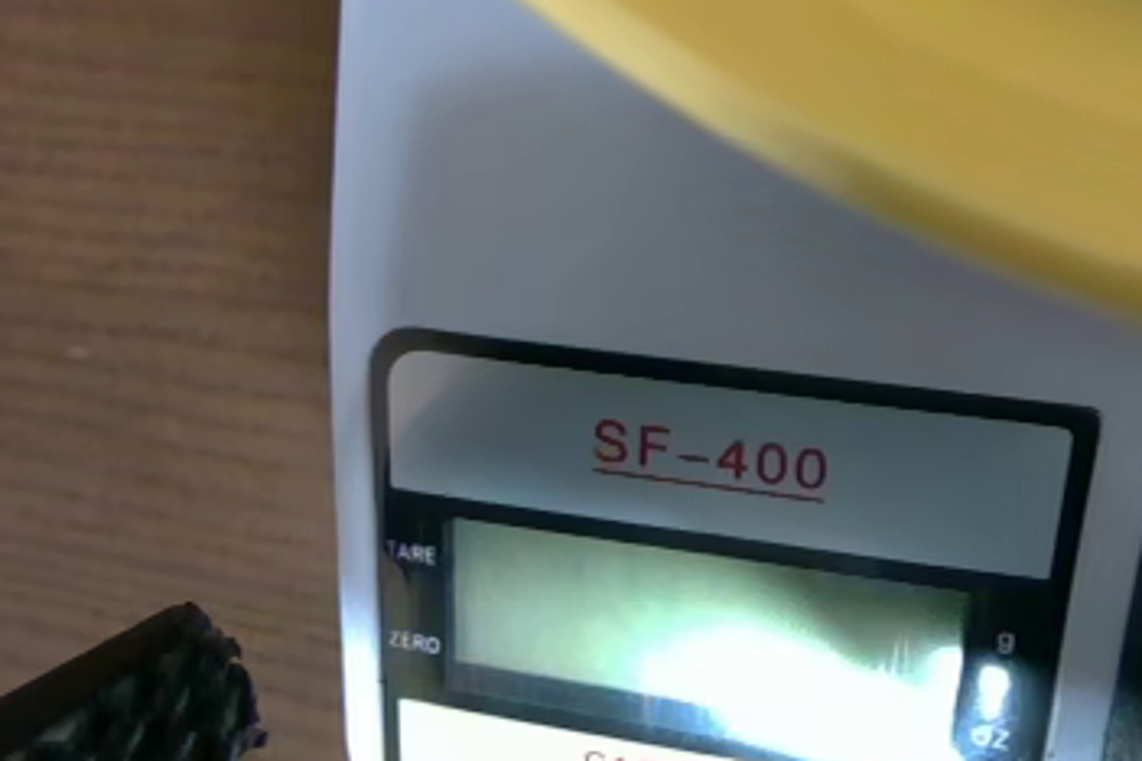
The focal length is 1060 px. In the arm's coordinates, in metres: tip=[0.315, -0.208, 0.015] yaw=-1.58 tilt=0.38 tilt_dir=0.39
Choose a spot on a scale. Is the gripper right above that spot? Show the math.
Scale: at (788, 492)
Spot straight below the gripper: (718, 639)
Offset right in the image ≈ 0.006 m
Offset up in the image ≈ 0.016 m
Image right, in the arm's axes = (cos(yaw), sin(yaw)) = (cos(-1.58), sin(-1.58)) = (-0.009, -1.000)
Image up, in the arm's axes = (-sin(yaw), cos(yaw)) = (1.000, -0.009)
Move = offset right × image right + offset up × image up = 0.006 × (-0.009, -1.000) + 0.016 × (1.000, -0.009) = (0.016, -0.006) m
Target = tip + move = (0.315, -0.208) + (0.016, -0.006) = (0.331, -0.214) m
Distance to move = √(0.016² + (-0.006)²) = 0.017 m
Lined up (within 0.02 m)? 0.017 < 0.02, so yes
